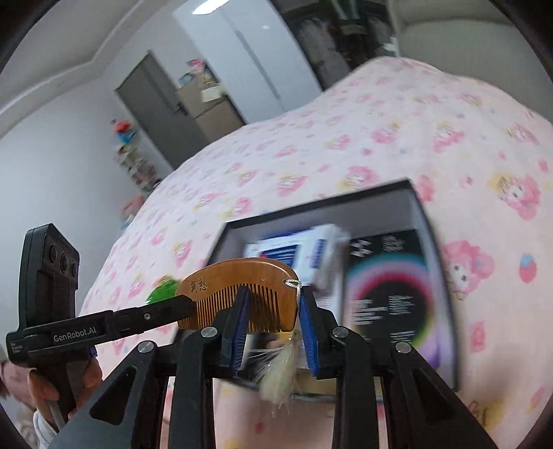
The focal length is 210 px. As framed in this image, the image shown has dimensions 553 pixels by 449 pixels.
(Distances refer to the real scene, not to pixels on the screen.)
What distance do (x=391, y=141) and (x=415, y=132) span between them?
6.9 cm

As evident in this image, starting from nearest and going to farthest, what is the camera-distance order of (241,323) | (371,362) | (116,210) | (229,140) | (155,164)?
1. (371,362)
2. (241,323)
3. (229,140)
4. (116,210)
5. (155,164)

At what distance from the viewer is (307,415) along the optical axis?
0.628 ft

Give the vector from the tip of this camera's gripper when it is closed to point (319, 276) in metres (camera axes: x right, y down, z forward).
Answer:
(0.052, 0.011, 0.112)

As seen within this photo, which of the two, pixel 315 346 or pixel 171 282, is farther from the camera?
pixel 171 282

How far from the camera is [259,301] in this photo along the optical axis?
0.404 feet

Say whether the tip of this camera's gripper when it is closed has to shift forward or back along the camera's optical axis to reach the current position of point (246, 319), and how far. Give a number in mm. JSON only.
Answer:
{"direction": "back", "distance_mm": 29}

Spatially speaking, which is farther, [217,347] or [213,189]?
[213,189]

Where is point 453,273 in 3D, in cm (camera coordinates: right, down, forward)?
(22.2, 4.6, 19.1)

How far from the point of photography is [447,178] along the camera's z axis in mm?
257

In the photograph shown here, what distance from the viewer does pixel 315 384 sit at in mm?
187

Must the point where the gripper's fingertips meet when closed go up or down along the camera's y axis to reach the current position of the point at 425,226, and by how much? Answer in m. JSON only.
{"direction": "up", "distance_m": 0.047}

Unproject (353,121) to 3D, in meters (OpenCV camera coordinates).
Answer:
(0.263, -0.379, 0.600)

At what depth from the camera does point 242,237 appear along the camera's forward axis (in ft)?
1.22

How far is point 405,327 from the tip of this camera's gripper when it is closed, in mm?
155

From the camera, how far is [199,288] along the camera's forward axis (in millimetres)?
150

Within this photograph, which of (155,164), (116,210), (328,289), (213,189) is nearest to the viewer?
(328,289)

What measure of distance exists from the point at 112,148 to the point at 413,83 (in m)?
3.04

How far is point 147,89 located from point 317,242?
3.07 m

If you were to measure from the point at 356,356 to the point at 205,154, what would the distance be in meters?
1.40

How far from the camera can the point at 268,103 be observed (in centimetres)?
167.5

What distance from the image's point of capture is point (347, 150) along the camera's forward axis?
51.2cm

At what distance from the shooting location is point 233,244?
14.31 inches

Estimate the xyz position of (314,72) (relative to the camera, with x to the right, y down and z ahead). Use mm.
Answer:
(348, -1406, 1415)

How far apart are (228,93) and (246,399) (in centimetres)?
212.4

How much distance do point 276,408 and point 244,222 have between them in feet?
0.94
